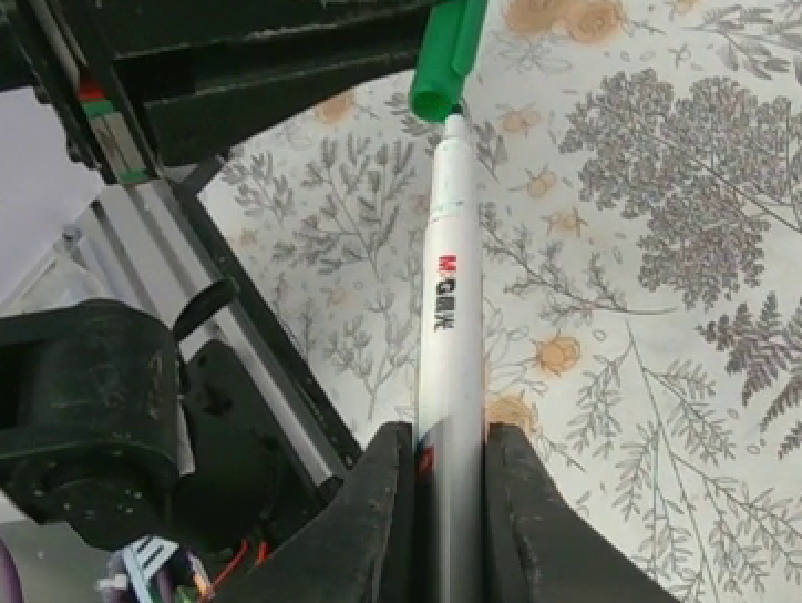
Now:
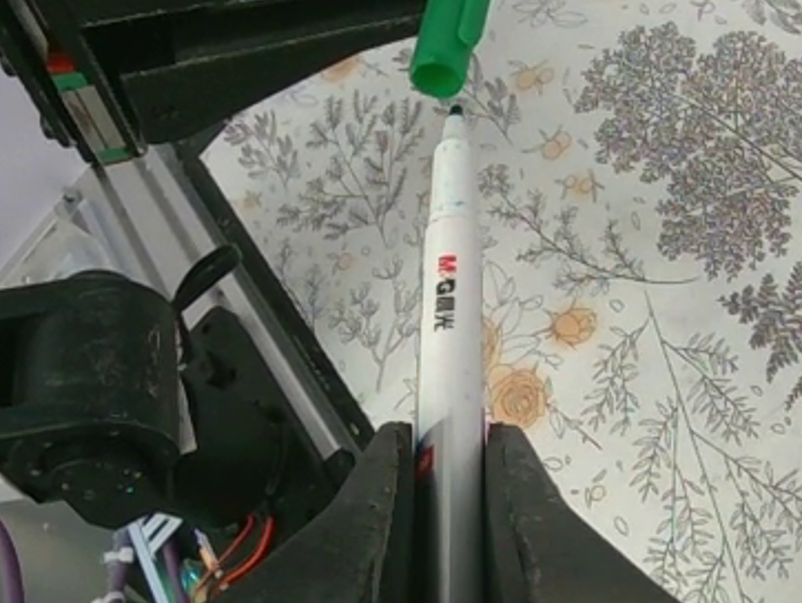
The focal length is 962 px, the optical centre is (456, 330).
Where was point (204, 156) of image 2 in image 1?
[202, 195]
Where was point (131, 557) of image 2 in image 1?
[126, 584]
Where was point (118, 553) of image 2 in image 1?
[113, 580]
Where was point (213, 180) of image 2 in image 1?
[210, 218]
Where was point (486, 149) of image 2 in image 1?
[474, 188]
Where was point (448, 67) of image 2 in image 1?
[443, 95]
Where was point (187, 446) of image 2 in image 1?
[186, 468]
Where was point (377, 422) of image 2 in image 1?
[371, 439]
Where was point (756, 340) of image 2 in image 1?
[732, 366]
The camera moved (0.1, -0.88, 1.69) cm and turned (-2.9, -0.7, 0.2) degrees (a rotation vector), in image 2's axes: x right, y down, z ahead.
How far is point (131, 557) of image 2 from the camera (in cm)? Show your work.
In image 1: (126, 584)
Lens distortion: small
With the camera's turn undone = (126, 584) rotated by (2.9, 0.7, -0.2) degrees = (144, 533)
Disparity in y = 533 - 557 = -24 px
Pixels from centre = 533 - 330 = 203 px
Depth = (focal length * move down - pixels from centre * move ahead) / disparity = (962 * (-0.88) - 203 * 1.69) / (-24) = (-846.56 - 343.07) / (-24) = -1189.63 / (-24) = 49.6 cm
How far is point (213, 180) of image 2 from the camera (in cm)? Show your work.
In image 1: (210, 218)
Lens distortion: small
With the camera's turn undone = (210, 218) rotated by (2.9, 0.7, -0.2) degrees = (220, 170)
Disparity in y = 170 - 180 = -10 px
Pixels from centre = 170 - 330 = -160 px
Depth = (focal length * move down - pixels from centre * move ahead) / disparity = (962 * (-0.88) - (-160) * 1.69) / (-10) = (-846.56 - (-270.4)) / (-10) = -576.16 / (-10) = 57.6 cm
